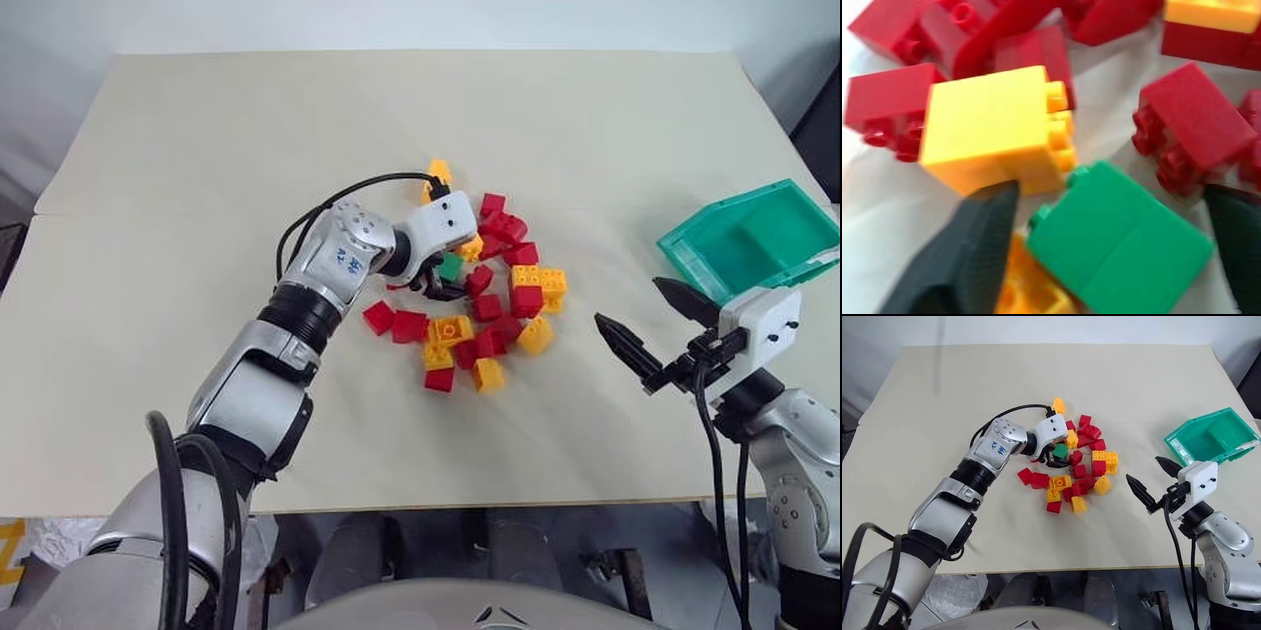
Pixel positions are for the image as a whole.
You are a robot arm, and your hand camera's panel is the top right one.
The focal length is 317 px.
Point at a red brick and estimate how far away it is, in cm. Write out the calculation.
Position in the image: (1194, 132)
Edges: (1155, 81), (1217, 171)
Size in pixels = sqrt((1217 - 1155)**2 + (171 - 81)**2) = 109 px
Real size ~ 3.4 cm
Depth = focal length * real size / size in pixels = 317 * 3.4 / 109 = 9.9 cm
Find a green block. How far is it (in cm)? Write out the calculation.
Position in the image: (1119, 261)
Edges: (1058, 201), (1178, 299)
Size in pixels = sqrt((1178 - 1058)**2 + (299 - 201)**2) = 155 px
Real size ~ 4.0 cm
Depth = focal length * real size / size in pixels = 317 * 4.0 / 155 = 8.2 cm
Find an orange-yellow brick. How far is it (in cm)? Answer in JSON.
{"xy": [1031, 312], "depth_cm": 8.4}
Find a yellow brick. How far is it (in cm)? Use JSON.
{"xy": [994, 129], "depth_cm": 9.1}
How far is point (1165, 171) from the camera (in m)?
0.10
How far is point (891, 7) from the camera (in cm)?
13.7
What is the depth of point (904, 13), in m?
0.13
